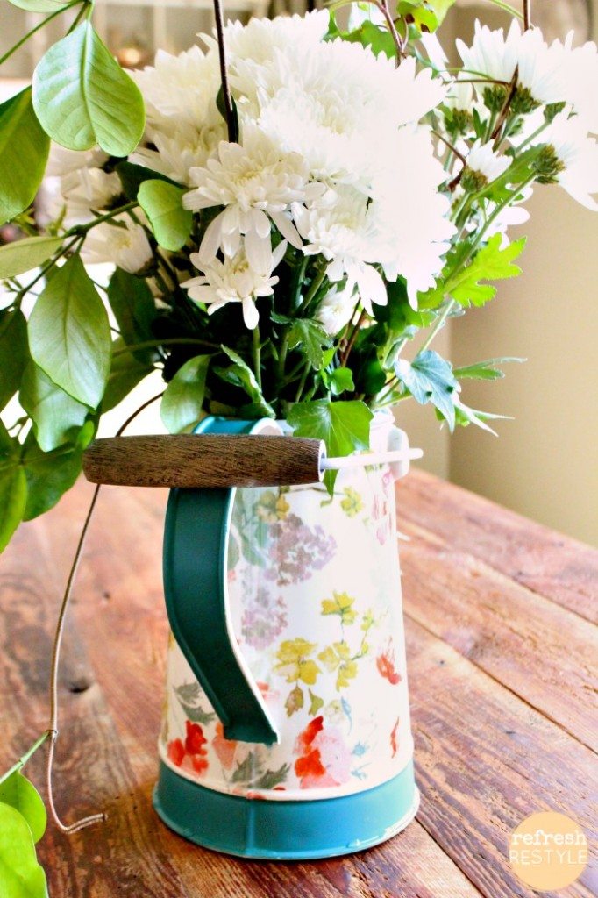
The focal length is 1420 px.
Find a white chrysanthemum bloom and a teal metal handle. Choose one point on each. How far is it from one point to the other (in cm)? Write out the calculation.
White chrysanthemum bloom: at (342, 107), depth ≈ 65.8 cm
Teal metal handle: at (210, 601), depth ≈ 66.2 cm
Difference in the image plane ≈ 23.8 cm
Depth difference = 66.2 - 65.8 = 0.4 cm
Straight-line distance = √(difference in the image plane² + depth difference²) = √(23.8² + 0.4²) = 23.8 cm
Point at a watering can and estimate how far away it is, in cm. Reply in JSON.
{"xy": [277, 637], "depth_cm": 73.5}
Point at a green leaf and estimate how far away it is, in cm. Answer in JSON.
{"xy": [72, 334], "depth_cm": 68.9}
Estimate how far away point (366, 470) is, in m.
0.758
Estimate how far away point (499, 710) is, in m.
0.902
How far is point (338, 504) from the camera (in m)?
0.743
